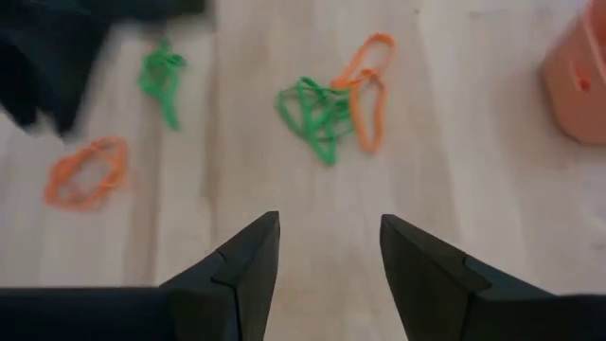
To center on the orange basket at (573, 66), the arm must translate right.
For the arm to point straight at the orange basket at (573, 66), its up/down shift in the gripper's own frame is 0.05 m up.
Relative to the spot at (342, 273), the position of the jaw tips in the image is higher.
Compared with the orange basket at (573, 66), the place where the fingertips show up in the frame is lower.
